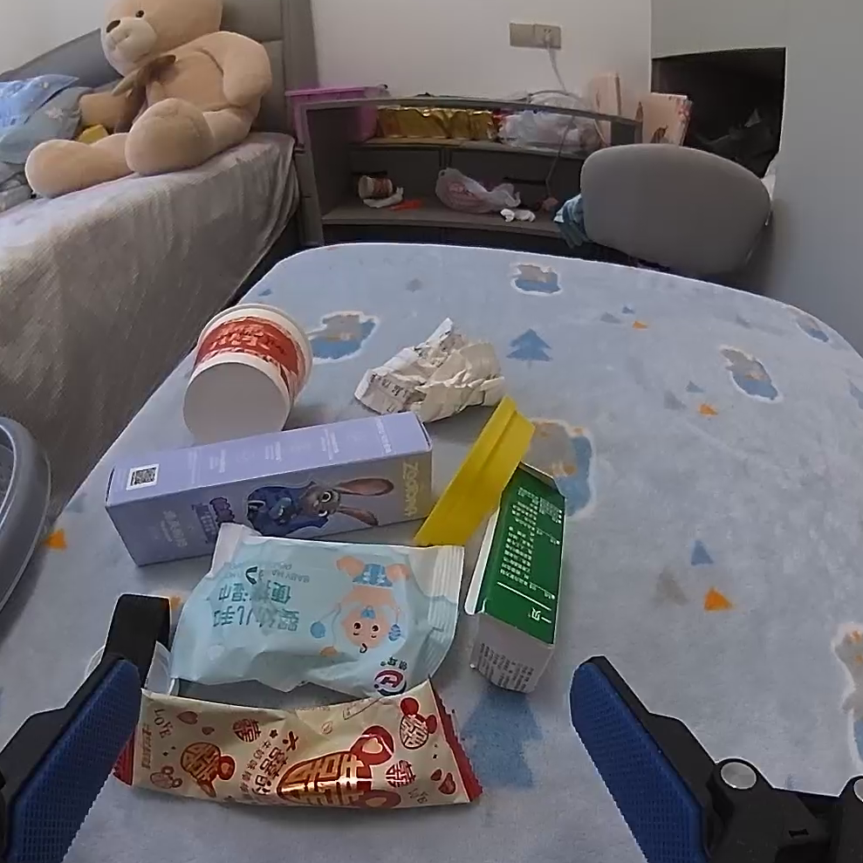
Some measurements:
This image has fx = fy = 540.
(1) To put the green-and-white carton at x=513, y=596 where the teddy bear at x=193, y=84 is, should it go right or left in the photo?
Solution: left
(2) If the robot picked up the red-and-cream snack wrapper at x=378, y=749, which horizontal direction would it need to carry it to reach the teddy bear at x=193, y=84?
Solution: left
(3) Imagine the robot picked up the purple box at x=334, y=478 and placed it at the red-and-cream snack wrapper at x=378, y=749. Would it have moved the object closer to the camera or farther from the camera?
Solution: closer
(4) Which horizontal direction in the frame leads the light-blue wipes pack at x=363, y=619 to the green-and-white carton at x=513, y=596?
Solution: right
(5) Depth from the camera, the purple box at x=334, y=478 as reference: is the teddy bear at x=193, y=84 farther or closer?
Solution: farther
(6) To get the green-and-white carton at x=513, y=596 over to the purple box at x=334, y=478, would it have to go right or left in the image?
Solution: left
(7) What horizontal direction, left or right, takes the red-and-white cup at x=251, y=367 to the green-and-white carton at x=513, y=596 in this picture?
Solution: right
